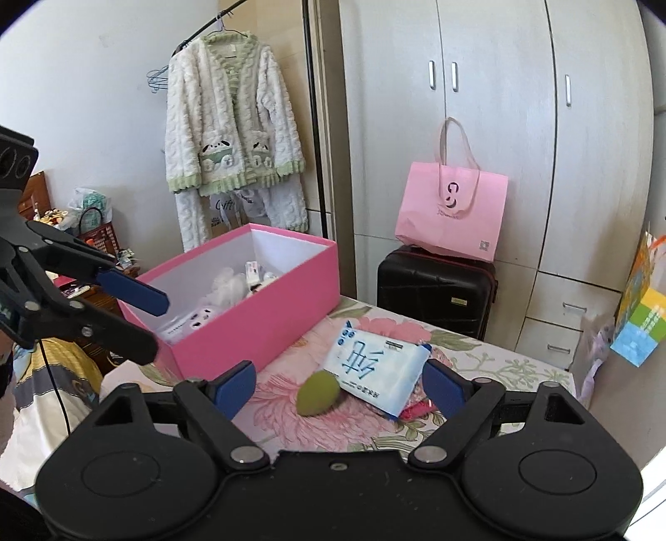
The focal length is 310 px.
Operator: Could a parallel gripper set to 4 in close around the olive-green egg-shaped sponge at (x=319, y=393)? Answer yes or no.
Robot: yes
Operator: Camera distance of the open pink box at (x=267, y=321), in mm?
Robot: That's 374 mm.
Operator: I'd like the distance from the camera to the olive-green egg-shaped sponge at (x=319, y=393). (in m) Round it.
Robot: Around 0.32 m.
